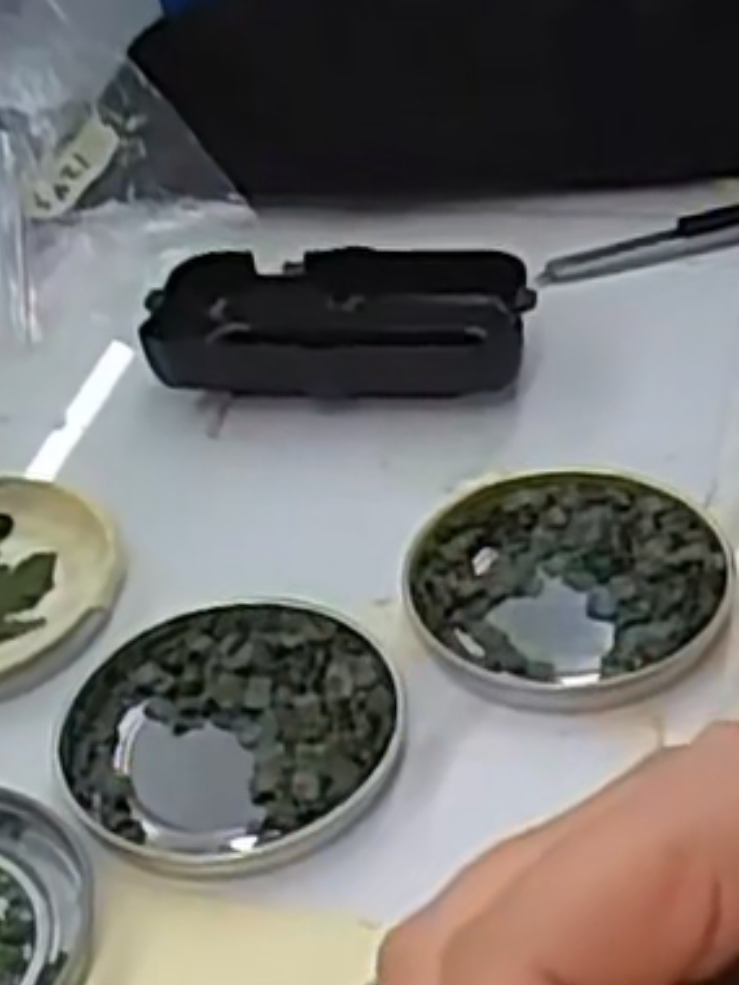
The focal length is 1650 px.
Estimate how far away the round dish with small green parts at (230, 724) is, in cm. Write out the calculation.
Opposite edges: (55, 744), (403, 744)
Physical span ≈ 8.0 cm
Apparent span = 403 − 55 = 348 px
Depth = focal length × physical span / apparent span = 1650 × 8.0 / 348 = 37.9 cm
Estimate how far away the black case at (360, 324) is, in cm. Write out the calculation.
Opposite edges: (140, 324), (523, 324)
Physical span ≈ 11.3 cm
Apparent span = 523 − 140 = 383 px
Depth = focal length × physical span / apparent span = 1650 × 11.3 / 383 = 48.7 cm
